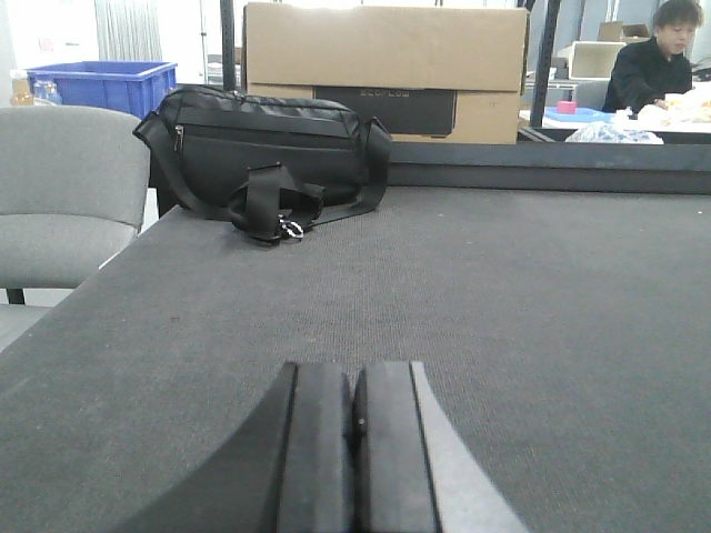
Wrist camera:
How far is the grey chair seen at x=60, y=189 from the cardboard box seen at x=383, y=68?
=> About 0.726 metres.
How far is the blue bin seen at x=103, y=84 from where the picture was taken?
=> The camera is 1.376 metres from the blue bin seen at x=103, y=84.
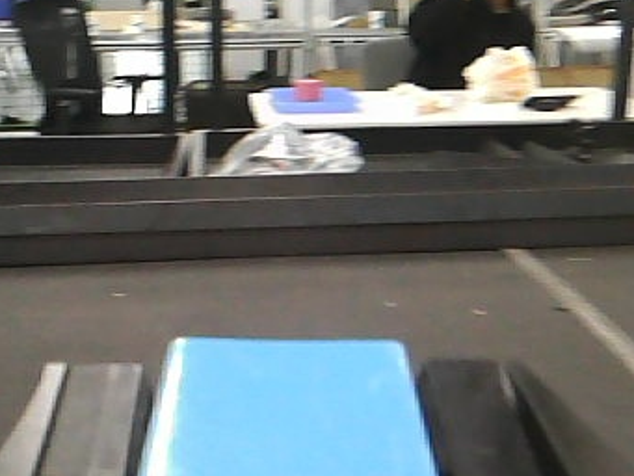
How far is point x=582, y=361 from point x=350, y=145?
=> About 1.015 metres.
How far is point x=582, y=361 from where the picture was taken?
=> The camera is 0.860 metres from point x=582, y=361.
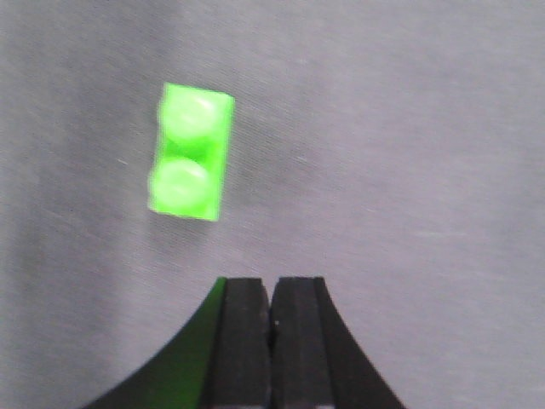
How far is point x=502, y=193 from the bright green block seen at x=192, y=152?
=> About 0.178 metres.
How far is point x=366, y=32 from where the picture was taken?
=> The camera is 0.240 metres from point x=366, y=32.
